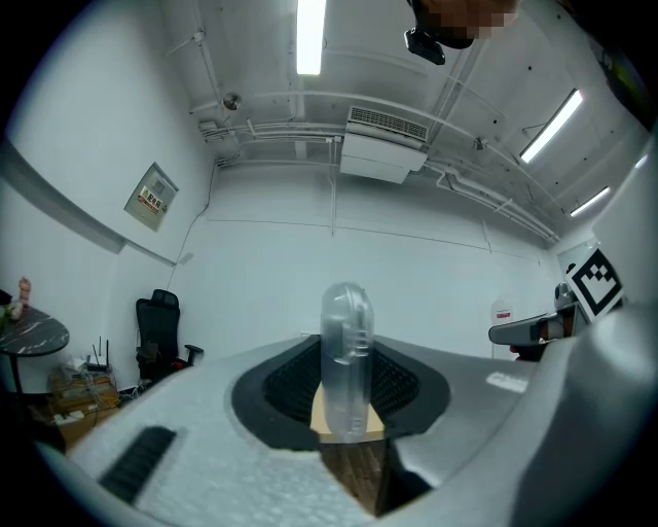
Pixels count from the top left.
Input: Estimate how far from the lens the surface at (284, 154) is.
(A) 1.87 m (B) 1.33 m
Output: (A)
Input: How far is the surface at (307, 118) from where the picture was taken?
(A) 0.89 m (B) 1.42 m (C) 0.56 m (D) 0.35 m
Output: (B)
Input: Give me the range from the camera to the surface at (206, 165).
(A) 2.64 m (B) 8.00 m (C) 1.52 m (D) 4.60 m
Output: (C)
